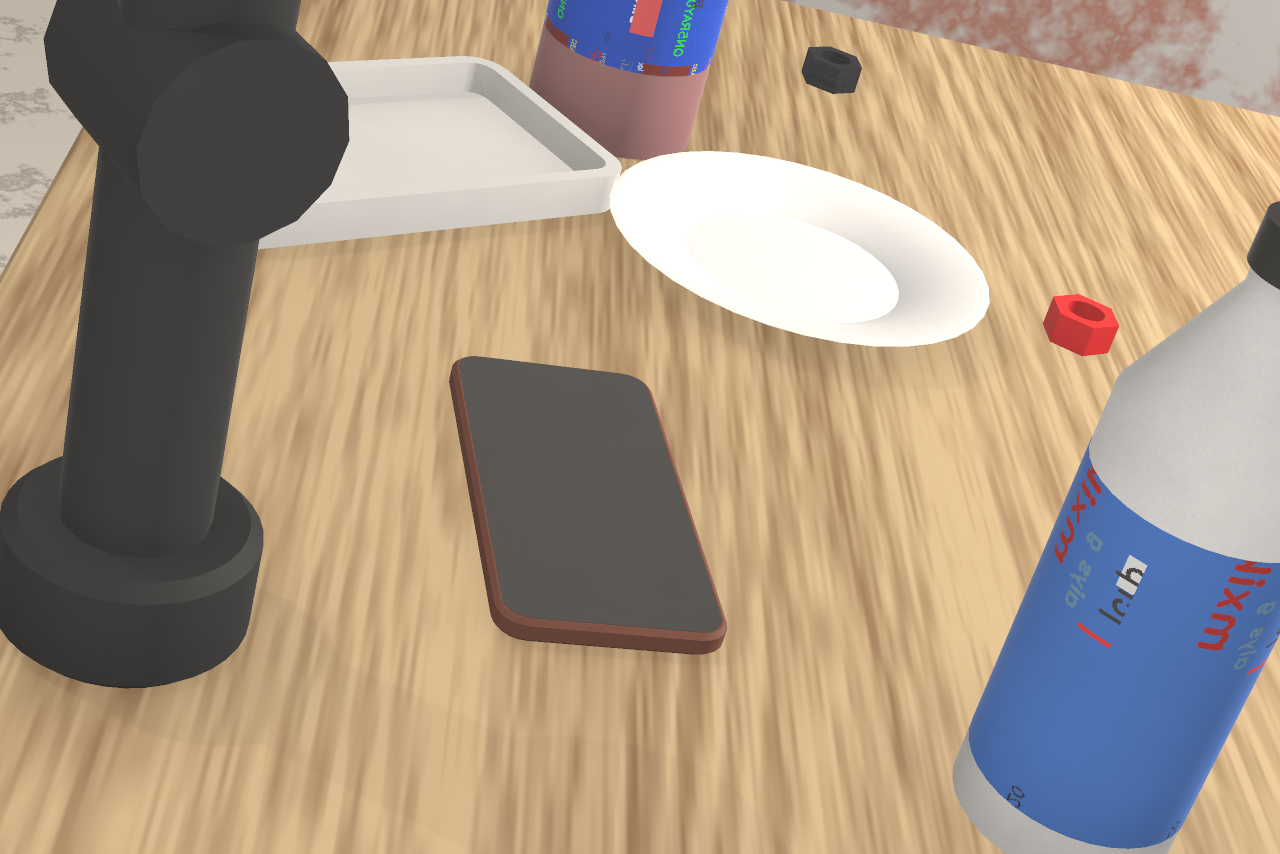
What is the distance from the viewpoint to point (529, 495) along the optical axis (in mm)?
643

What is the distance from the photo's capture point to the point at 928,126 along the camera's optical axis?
1.021 m

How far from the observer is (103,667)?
0.527m

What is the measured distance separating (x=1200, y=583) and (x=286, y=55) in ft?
0.836

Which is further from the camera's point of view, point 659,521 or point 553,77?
point 553,77

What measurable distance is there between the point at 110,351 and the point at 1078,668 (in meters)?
0.258

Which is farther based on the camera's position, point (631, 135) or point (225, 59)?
point (631, 135)

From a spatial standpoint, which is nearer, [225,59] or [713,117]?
[225,59]

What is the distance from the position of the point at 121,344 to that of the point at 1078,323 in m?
0.459

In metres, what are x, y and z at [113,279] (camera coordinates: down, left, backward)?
(-0.035, 0.125, -0.488)

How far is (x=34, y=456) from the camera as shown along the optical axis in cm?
61.2

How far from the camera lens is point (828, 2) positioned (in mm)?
1276

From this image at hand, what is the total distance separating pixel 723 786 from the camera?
561 mm

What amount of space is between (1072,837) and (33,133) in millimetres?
2335

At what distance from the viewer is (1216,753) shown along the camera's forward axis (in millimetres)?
553

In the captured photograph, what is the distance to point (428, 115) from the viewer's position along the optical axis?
880mm

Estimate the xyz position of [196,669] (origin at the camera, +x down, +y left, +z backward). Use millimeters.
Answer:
(64, 116, -540)
